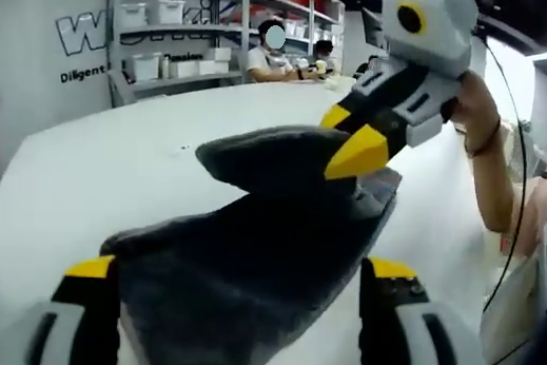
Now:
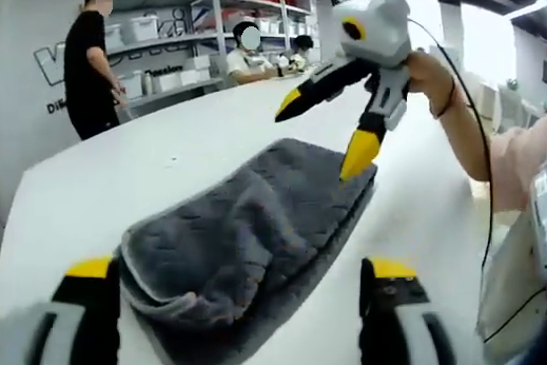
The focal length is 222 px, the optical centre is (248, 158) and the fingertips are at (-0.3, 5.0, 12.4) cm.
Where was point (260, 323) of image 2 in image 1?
[259, 348]
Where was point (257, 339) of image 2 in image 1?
[253, 363]
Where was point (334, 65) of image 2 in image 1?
[383, 75]
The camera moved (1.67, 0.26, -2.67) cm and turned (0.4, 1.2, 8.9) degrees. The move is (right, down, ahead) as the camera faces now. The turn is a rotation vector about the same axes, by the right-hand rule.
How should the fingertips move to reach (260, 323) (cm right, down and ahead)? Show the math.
In image 1: (259, 348)
Lens distortion: too large to triangulate
Estimated depth ≈ 14.2 cm
Right of the camera ≈ 1.0 cm
Down from the camera ≈ 13.3 cm
From the fingertips = (right, down, depth) − fingertips = (1.0, 13.3, 14.2) − (-0.3, 5.0, 12.4) = (1.3, 8.3, 1.8) cm
Between the fingers? no
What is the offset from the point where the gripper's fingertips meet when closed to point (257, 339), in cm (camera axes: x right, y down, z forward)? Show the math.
In image 1: (253, 363)
Lens distortion: too large to triangulate
Estimated depth ≈ 13.7 cm
Right of the camera ≈ 0.7 cm
Down from the camera ≈ 14.8 cm
From the fingertips = (right, down, depth) − fingertips = (0.7, 14.8, 13.7) − (-0.3, 5.0, 12.4) = (1.0, 9.8, 1.3) cm
Between the fingers? no
